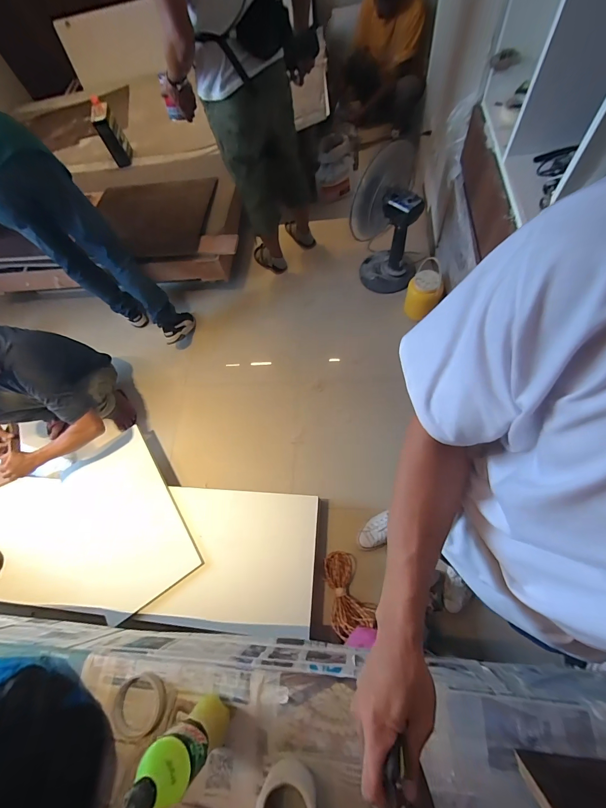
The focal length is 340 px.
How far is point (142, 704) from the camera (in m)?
0.556
